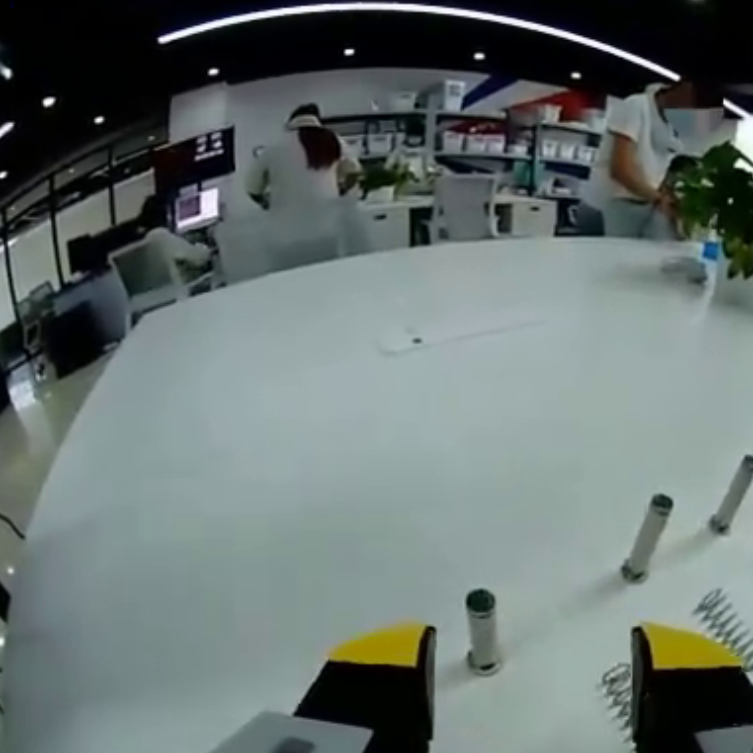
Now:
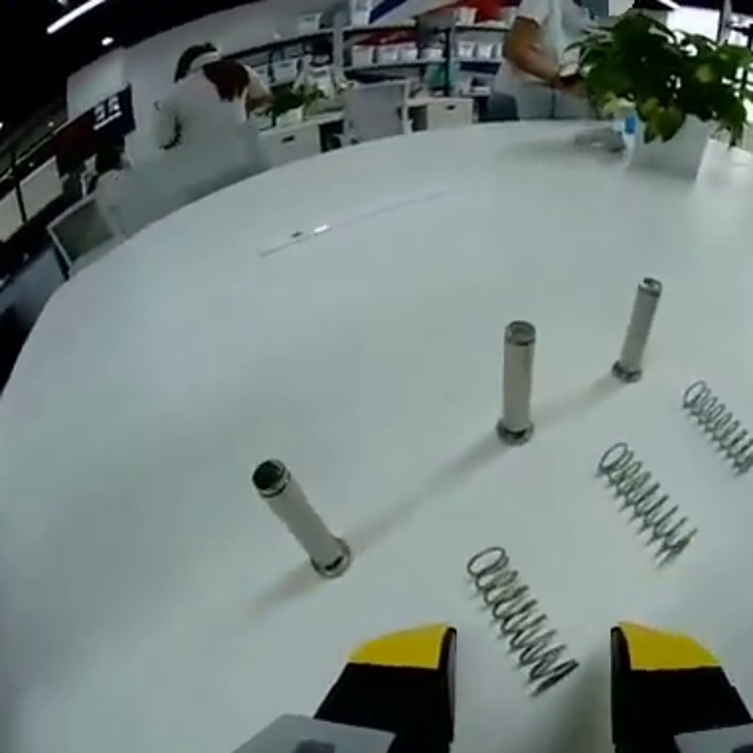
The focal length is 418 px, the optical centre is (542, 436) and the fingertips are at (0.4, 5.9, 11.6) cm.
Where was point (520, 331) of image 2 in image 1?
[662, 503]
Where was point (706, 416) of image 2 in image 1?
out of view
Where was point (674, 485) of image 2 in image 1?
out of view
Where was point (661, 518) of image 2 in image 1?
[741, 647]
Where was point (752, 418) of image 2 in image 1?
out of view
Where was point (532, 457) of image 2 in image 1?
[648, 594]
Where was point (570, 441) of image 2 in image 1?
[676, 583]
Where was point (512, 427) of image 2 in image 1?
[635, 570]
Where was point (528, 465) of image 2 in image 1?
[645, 601]
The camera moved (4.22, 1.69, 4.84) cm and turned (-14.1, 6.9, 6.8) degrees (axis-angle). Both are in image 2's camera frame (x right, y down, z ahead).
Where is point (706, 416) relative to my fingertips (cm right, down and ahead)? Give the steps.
Same point in image 1: out of view, so can't triangulate
Estimated depth ≈ 21.2 cm
Right of the camera ≈ 8.8 cm
Down from the camera ≈ -1.1 cm
Offset = (right, down, depth) - fingertips = (8.8, -1.1, 21.2) - (0.4, 5.9, 11.6) = (8.4, -7.0, 9.6) cm
Between the fingers? no
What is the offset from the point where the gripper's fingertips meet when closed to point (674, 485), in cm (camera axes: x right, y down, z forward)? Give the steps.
Same point in image 1: out of view, so can't triangulate
Estimated depth ≈ 18.2 cm
Right of the camera ≈ 6.0 cm
Down from the camera ≈ 2.2 cm
Offset = (right, down, depth) - fingertips = (6.0, 2.2, 18.2) - (0.4, 5.9, 11.6) = (5.6, -3.7, 6.6) cm
Between the fingers? no
